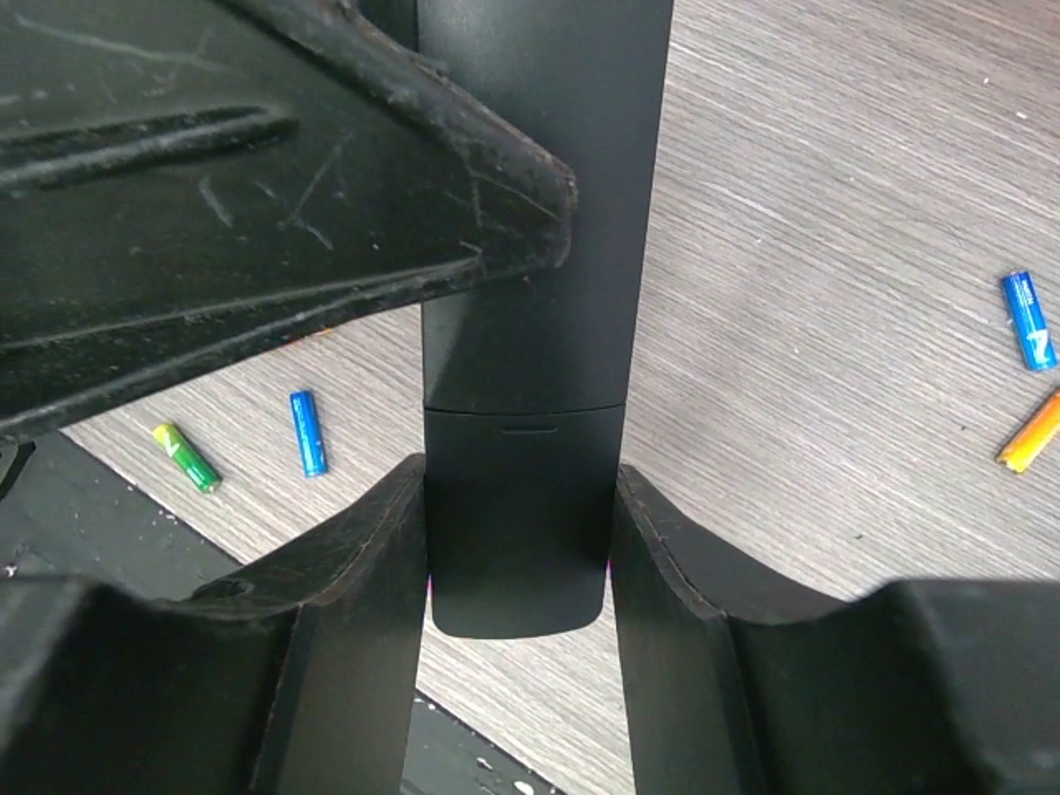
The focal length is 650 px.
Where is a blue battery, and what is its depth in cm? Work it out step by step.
Location: (307, 426)
Opposite edges: (300, 391), (316, 475)
Apparent size = √((316 − 300)² + (475 − 391)²) = 86 px
True size ≈ 4.3 cm
Depth = focal length × true size / apparent size = 650 × 4.3 / 86 = 32.5 cm
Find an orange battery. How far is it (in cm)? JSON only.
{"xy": [1029, 438], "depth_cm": 26.8}
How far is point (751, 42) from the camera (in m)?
0.301
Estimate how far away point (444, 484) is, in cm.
12.3
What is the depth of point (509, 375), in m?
0.115
